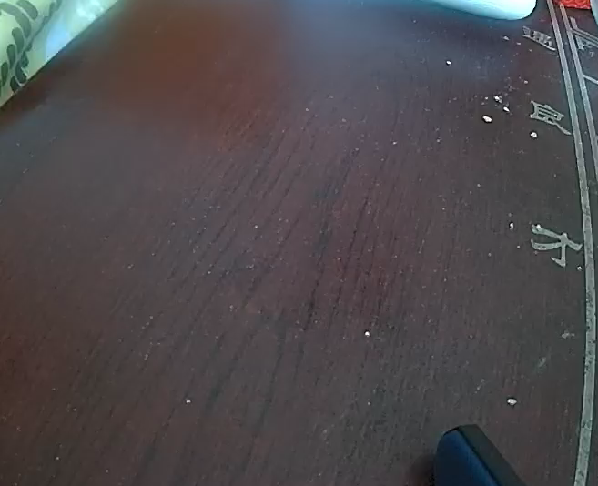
Estimate depth: the dark desk located at (244,248).
Answer: 104 millimeters
In the actual world, the spot at pixel (544,348) is how far from the spot at pixel (99,275)?
Answer: 86 millimeters
what depth is the spot at pixel (99,275) at
Answer: 95 millimeters
From the camera, how far is the spot at pixel (539,413)?
Answer: 94 millimeters
Tell me how far it is between the dark desk located at (244,248) and the spot at pixel (393,343).
Answer: 33 millimeters
depth of the spot at pixel (544,477)
Answer: 86 millimeters
What's the z-distance of the spot at pixel (393,343) from the camera?
Answer: 98 millimeters
What is the depth value of the spot at pixel (425,318)?
Answer: 102 millimeters
